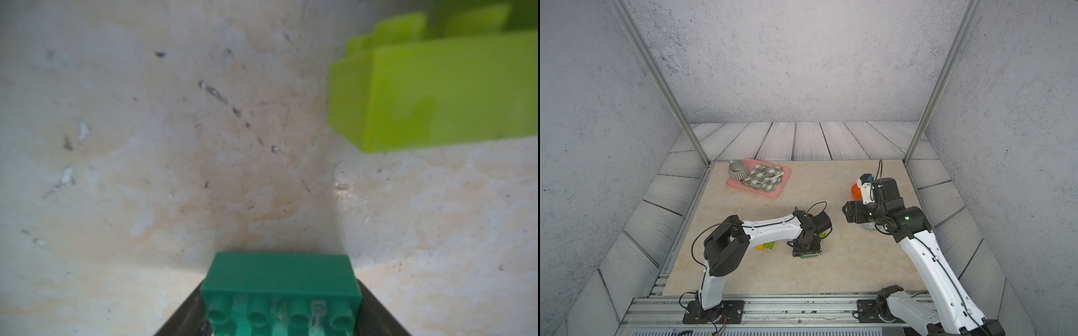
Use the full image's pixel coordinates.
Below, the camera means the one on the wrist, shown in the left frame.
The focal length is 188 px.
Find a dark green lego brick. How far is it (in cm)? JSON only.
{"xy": [281, 273], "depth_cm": 7.8}
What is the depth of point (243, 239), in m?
0.088
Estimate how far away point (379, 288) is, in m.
0.107
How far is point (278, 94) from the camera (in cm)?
6.1
